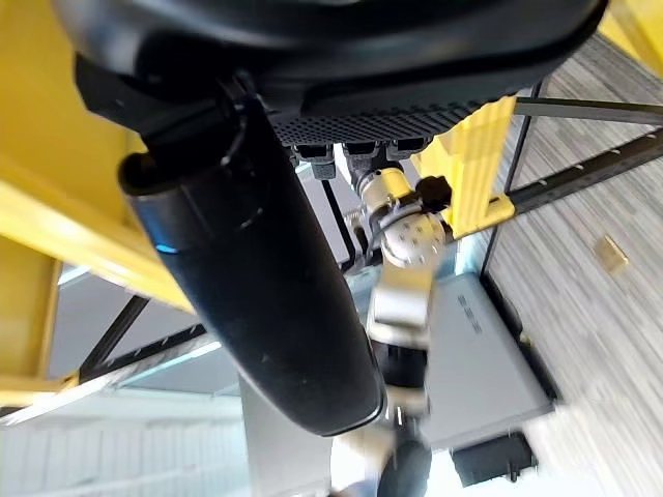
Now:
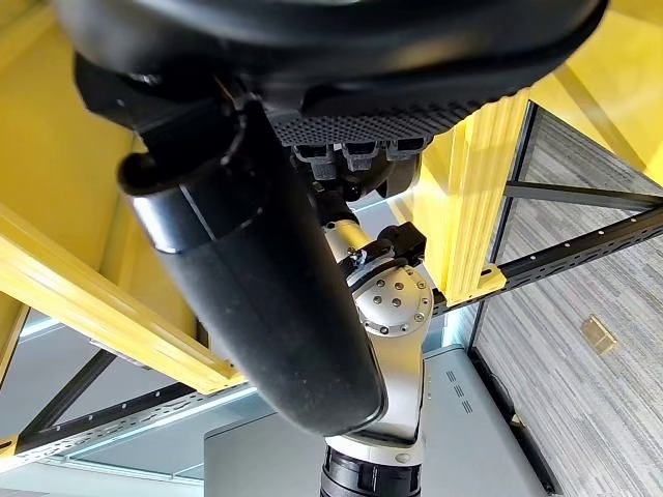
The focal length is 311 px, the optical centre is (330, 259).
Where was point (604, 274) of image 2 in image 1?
[622, 192]
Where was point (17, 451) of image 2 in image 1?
[79, 383]
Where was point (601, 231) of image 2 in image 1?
[617, 150]
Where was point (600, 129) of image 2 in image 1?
[627, 32]
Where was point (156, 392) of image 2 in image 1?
[192, 328]
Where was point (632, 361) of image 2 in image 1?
[642, 279]
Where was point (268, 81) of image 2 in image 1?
on the gripper
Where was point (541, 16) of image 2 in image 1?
on the gripper
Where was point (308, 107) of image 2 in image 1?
on the gripper
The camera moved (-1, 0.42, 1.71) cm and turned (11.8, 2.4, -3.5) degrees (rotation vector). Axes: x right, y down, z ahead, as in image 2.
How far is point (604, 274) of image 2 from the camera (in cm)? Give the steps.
In image 1: (622, 192)
Lens distortion: small
With the camera's turn undone = (622, 192) rotated by (-11.8, -2.4, 3.5) degrees = (595, 275)
Parallax in x = 595 - 604 = -9 px, too small to triangulate
Depth ≈ 113.9 cm
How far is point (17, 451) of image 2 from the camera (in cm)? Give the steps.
In image 1: (79, 383)
Lens distortion: too large to triangulate
Depth ≈ 55.2 cm
